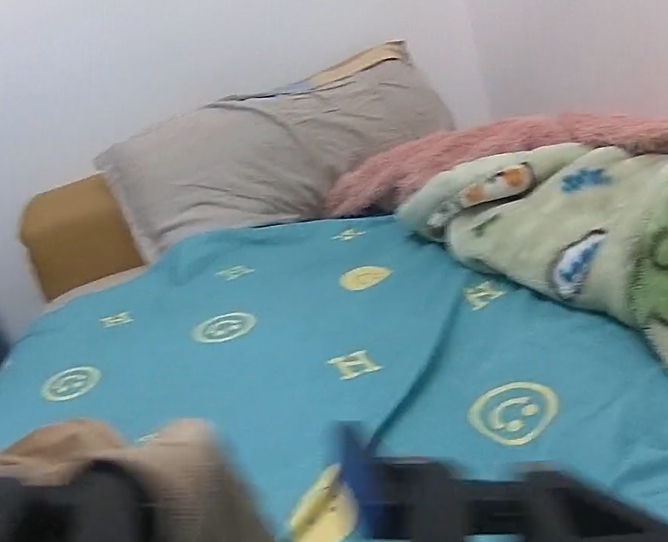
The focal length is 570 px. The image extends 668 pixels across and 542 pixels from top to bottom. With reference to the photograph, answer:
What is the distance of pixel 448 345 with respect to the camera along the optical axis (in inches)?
22.06

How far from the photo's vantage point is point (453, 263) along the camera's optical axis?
729 millimetres

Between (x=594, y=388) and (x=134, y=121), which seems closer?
(x=594, y=388)

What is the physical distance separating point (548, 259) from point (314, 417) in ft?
0.96

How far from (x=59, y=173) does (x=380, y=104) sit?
0.70m

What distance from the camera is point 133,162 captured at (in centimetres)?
101.8

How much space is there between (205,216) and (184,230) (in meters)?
0.04

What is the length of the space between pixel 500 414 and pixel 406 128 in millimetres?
739

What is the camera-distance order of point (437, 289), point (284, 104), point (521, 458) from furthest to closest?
point (284, 104) → point (437, 289) → point (521, 458)

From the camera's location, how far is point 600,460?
360 millimetres

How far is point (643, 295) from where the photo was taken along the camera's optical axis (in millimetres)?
440

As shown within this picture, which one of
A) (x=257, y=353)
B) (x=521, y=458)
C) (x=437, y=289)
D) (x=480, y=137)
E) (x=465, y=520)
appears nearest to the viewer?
(x=465, y=520)

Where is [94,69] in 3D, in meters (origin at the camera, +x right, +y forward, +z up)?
(-0.503, 1.106, 0.443)

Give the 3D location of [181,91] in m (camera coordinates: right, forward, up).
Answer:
(-0.321, 1.161, 0.390)

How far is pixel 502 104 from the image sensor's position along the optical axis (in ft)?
4.13

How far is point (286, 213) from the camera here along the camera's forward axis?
39.66 inches

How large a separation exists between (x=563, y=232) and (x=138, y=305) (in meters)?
0.60

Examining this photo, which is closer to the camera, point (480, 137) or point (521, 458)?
point (521, 458)

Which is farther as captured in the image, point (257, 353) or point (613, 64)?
point (613, 64)

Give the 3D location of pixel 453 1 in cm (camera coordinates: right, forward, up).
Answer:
(29.3, 123.5, 63.9)

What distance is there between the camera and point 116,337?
72.8cm

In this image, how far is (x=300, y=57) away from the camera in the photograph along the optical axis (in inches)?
47.12

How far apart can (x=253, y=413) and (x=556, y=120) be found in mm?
604
